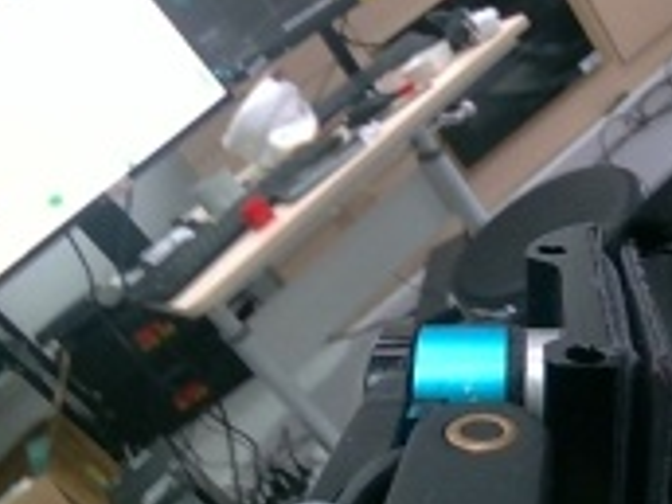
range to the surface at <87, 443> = 103 in
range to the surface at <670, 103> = 97 in
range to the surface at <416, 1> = 97 in
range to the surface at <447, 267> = 95 in
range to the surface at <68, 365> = 105 in
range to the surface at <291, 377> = 69 in
